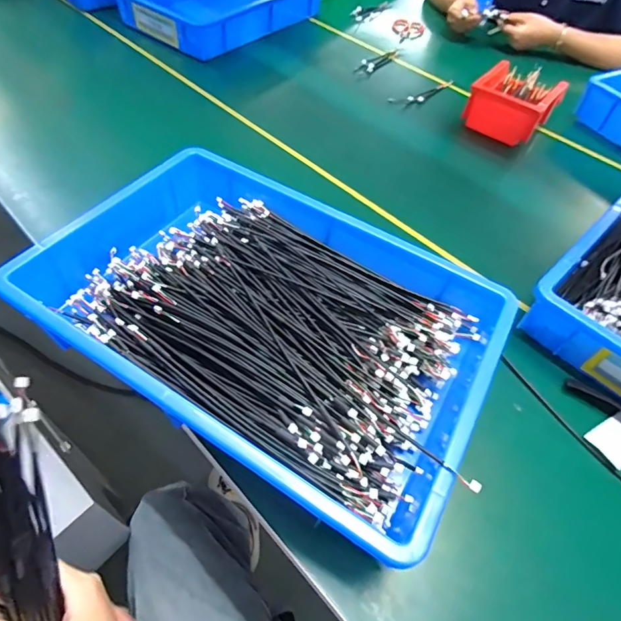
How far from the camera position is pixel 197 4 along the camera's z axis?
1048 millimetres

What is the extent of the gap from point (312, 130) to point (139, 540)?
0.867 m

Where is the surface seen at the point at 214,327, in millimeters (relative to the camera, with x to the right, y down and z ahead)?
(-94, 16, 408)

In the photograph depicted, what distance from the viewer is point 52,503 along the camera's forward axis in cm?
42.5

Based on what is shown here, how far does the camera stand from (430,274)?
0.484m

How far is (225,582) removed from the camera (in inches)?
20.67

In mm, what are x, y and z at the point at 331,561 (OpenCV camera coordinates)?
(16, 204, 350)

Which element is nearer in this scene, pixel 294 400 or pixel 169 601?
pixel 294 400

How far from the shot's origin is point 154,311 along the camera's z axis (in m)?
0.409

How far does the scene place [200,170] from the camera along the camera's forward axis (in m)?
0.564

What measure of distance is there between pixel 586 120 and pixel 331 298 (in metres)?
0.700

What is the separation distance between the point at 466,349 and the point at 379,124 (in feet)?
2.021

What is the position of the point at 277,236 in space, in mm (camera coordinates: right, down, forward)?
(-39, -87, 493)

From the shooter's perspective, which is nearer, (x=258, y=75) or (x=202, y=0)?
(x=258, y=75)

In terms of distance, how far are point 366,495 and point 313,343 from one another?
14.4 cm

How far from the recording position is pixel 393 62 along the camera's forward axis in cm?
87.6

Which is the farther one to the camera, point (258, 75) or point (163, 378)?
point (258, 75)

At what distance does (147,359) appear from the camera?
383mm

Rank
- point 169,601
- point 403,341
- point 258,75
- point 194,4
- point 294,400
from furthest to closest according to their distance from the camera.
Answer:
point 194,4 > point 258,75 > point 169,601 > point 403,341 > point 294,400

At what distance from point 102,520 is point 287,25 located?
1037 millimetres

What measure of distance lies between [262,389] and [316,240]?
0.216 m

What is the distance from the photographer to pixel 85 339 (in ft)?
1.295

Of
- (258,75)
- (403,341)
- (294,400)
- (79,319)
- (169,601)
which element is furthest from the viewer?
(258,75)
